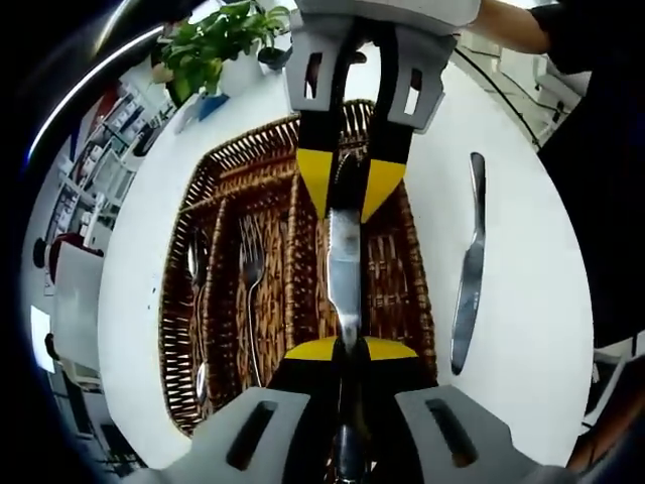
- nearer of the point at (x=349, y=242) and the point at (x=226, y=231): the point at (x=349, y=242)
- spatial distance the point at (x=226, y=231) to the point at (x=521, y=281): 28.2 cm
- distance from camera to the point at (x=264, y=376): 15.7 cm
